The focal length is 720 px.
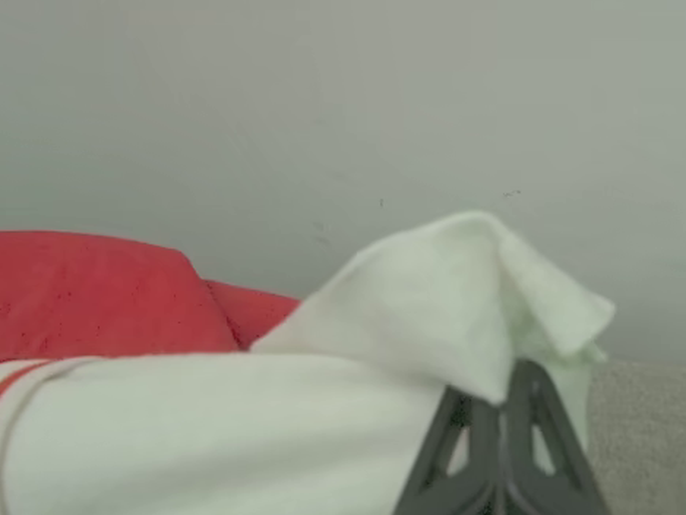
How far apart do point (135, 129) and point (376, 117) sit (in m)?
0.129

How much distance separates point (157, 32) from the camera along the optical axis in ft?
1.209

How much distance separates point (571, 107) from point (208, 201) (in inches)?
8.05

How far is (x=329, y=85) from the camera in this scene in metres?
0.360

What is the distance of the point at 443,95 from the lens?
34.7 centimetres

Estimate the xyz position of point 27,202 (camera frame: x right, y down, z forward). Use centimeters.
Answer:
(-17.7, -2.9, 45.6)

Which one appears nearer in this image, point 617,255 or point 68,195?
point 617,255

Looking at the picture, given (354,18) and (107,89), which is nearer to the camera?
(354,18)

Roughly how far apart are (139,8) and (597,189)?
0.232 meters

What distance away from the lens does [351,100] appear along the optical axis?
0.362 m

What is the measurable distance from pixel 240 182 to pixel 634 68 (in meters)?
0.211

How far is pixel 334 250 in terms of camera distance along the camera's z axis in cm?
42.2

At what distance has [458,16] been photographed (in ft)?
1.064

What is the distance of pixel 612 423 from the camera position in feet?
0.718

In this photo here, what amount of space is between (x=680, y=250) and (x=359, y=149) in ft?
0.586

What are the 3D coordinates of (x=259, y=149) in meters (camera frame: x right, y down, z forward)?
(-0.041, -0.055, 0.393)

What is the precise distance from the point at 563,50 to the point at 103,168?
0.255m

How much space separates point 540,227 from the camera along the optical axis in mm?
374

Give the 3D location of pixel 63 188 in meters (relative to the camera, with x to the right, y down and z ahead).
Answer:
(-0.153, -0.037, 0.442)

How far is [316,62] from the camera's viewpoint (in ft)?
1.167
